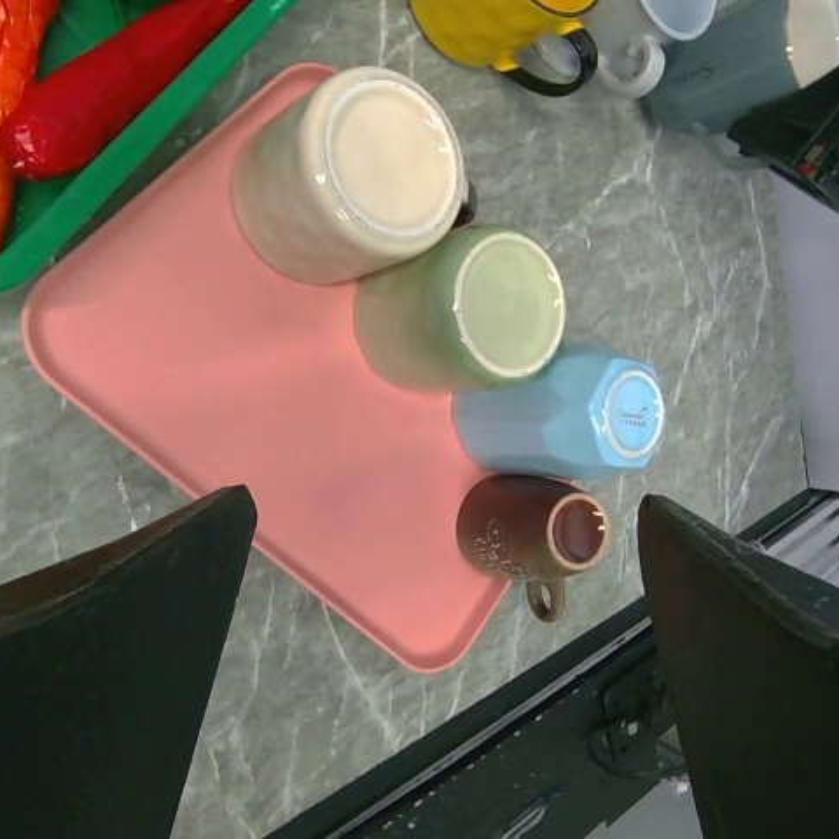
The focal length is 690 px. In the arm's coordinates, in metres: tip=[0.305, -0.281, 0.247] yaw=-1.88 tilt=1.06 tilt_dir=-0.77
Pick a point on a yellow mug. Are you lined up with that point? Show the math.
Yellow mug: pixel (478, 34)
Where the gripper would land, going straight down: (170, 463)
Offset right in the image ≈ 0.150 m
Offset up in the image ≈ 0.245 m
Image right, in the arm's axes = (cos(yaw), sin(yaw)) = (cos(-1.88), sin(-1.88)) = (-0.304, -0.953)
Image up, in the arm's axes = (-sin(yaw), cos(yaw)) = (0.953, -0.304)
Move = offset right × image right + offset up × image up = 0.150 × (-0.304, -0.953) + 0.245 × (0.953, -0.304) = (0.188, -0.217) m
Target = tip + move = (0.305, -0.281) + (0.188, -0.217) = (0.493, -0.498) m
Length of the move = √(0.188² + (-0.217)²) = 0.287 m
Lined up (within 0.02 m)? 0.287 ≥ 0.02, so no
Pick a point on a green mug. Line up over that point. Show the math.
Green mug: pixel (465, 315)
Where the gripper would land, going straight down: (170, 463)
Offset right in the image ≈ 0.108 m
Offset up in the image ≈ 0.072 m
Image right, in the arm's axes = (cos(yaw), sin(yaw)) = (cos(-1.88), sin(-1.88)) = (-0.304, -0.953)
Image up, in the arm's axes = (-sin(yaw), cos(yaw)) = (0.953, -0.304)
Move = offset right × image right + offset up × image up = 0.108 × (-0.304, -0.953) + 0.072 × (0.953, -0.304) = (0.036, -0.125) m
Target = tip + move = (0.305, -0.281) + (0.036, -0.125) = (0.341, -0.406) m
Length of the move = √(0.036² + (-0.125)²) = 0.130 m
Lined up before moving (within 0.02 m)? 0.130 ≥ 0.02, so no
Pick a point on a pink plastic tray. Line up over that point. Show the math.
Pink plastic tray: pixel (224, 367)
Where the gripper would land, going straight down: (170, 463)
Offset right in the image ≈ 0.025 m
Offset up in the image ≈ 0.048 m
Image right, in the arm's axes = (cos(yaw), sin(yaw)) = (cos(-1.88), sin(-1.88)) = (-0.304, -0.953)
Image up, in the arm's axes = (-sin(yaw), cos(yaw)) = (0.953, -0.304)
Move = offset right × image right + offset up × image up = 0.025 × (-0.304, -0.953) + 0.048 × (0.953, -0.304) = (0.038, -0.038) m
Target = tip + move = (0.305, -0.281) + (0.038, -0.038) = (0.343, -0.319) m
Length of the move = √(0.038² + (-0.038)²) = 0.054 m
Lined up before moving (within 0.02 m)? 0.054 ≥ 0.02, so no
